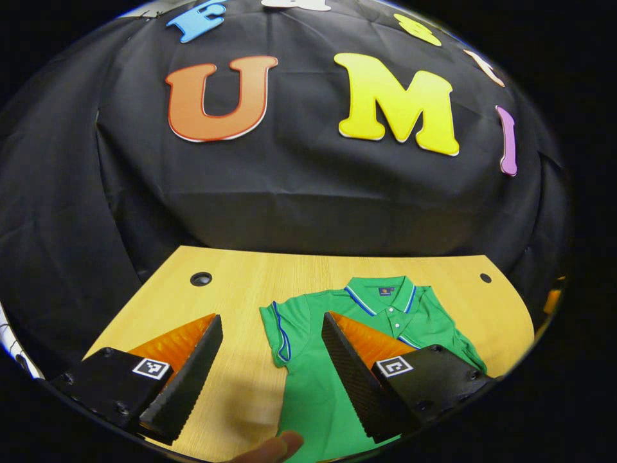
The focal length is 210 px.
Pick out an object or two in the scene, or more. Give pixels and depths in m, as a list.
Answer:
- wooden table (245, 283): 0.423 m
- green polo shirt (316, 386): 0.206 m

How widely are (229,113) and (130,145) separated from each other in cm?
29.0

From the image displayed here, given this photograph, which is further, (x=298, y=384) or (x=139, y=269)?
(x=139, y=269)

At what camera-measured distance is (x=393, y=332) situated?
30.7 centimetres

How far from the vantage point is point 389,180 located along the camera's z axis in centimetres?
45.6

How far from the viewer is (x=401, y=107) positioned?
37.4cm

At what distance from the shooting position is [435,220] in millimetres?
508

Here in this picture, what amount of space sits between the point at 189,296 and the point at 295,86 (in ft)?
1.895

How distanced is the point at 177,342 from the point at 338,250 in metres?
0.495

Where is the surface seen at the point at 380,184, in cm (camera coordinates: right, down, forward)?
(17.5, -12.5, 46.4)

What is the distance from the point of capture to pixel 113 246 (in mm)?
418

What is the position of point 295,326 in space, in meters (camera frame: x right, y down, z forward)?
(-0.017, 0.185, 0.318)

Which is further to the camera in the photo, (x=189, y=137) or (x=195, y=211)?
(x=195, y=211)

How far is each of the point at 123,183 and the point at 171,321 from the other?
0.465 metres

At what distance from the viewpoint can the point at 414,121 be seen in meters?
0.388

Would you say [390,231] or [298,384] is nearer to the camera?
[298,384]

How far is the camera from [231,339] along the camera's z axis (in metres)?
0.275

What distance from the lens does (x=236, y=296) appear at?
1.250 ft
